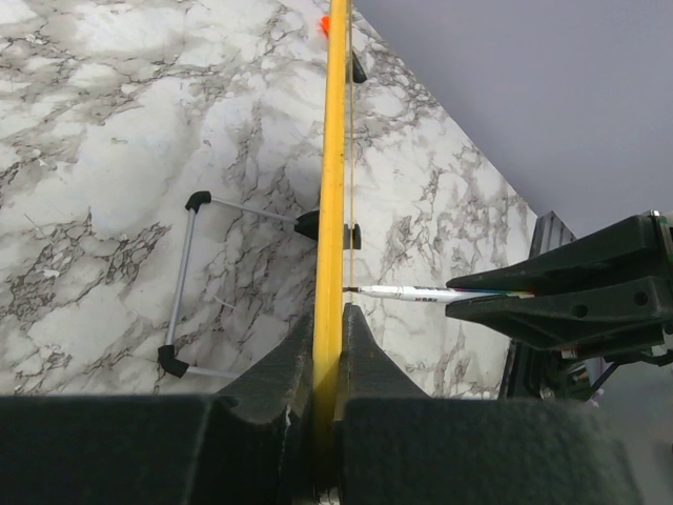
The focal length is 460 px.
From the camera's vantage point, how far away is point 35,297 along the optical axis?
290 mm

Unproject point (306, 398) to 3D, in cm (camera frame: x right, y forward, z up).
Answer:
(-0.5, 7.5, -2.4)

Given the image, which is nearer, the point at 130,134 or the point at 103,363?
the point at 103,363

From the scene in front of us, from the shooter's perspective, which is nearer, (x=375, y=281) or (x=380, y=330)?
(x=380, y=330)

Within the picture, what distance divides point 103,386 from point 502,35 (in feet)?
2.346

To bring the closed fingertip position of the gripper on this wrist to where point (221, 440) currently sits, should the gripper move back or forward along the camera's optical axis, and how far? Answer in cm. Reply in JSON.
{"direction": "back", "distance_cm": 11.3}

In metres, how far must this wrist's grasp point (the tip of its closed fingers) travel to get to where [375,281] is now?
0.335

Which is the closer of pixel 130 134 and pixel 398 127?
pixel 130 134

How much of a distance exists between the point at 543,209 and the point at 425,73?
1.081 ft

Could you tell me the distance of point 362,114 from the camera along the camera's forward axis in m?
0.612

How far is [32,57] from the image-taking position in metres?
0.363

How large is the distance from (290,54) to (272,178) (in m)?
0.209

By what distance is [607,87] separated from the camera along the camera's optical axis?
0.678m

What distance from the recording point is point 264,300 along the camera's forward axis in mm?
388

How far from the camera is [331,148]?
12.8 centimetres

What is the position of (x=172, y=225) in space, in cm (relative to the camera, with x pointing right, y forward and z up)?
(-13.0, 37.0, 2.1)

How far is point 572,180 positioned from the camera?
30.65 inches

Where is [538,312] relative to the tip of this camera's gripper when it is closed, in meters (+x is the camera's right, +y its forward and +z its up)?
(0.122, 0.118, -0.016)

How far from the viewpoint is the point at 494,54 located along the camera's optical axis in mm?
720

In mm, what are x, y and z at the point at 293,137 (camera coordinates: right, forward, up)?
(-46, 505, 127)

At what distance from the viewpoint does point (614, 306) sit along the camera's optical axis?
238mm

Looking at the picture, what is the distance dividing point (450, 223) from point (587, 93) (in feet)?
1.062

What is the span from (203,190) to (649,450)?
2.427 ft

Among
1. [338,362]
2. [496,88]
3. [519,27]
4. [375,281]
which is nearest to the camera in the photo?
[338,362]

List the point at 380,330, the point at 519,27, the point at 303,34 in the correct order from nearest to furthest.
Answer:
1. the point at 380,330
2. the point at 303,34
3. the point at 519,27

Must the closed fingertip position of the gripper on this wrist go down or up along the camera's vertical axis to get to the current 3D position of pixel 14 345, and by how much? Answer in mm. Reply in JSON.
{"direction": "down", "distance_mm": 34}

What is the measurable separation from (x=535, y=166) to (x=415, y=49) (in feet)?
0.957
